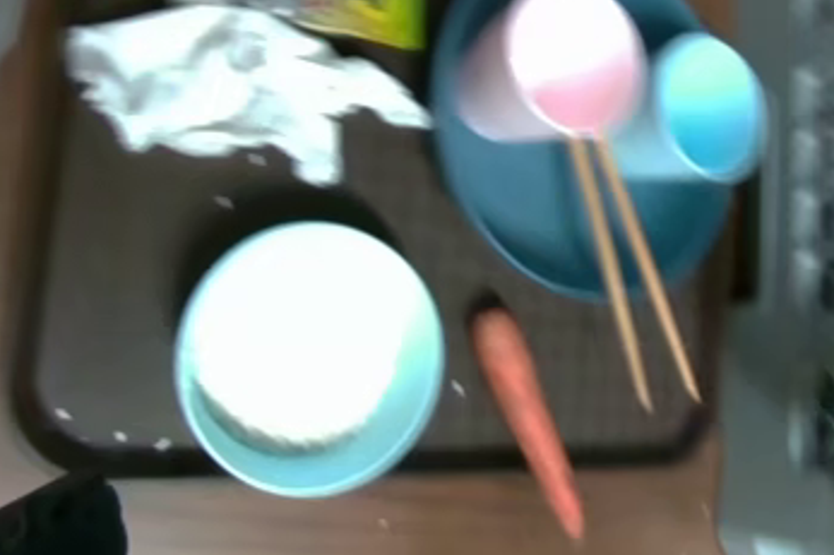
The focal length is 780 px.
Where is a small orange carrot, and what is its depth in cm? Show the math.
Position in the image: (503, 349)
Endpoints: (487, 310), (567, 533)
Size in pixels = √((567 - 487)² + (533 - 310)²) = 237 px
True size ≈ 13.1 cm
Distance = focal length · true size / size in pixels = 780 · 13.1 / 237 = 43.1 cm
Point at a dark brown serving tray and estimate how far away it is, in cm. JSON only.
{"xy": [145, 212], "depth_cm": 35.9}
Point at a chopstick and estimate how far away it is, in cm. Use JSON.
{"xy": [609, 253], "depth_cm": 43.0}
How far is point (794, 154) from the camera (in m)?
0.503
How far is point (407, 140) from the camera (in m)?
0.427
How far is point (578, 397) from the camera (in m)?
0.472
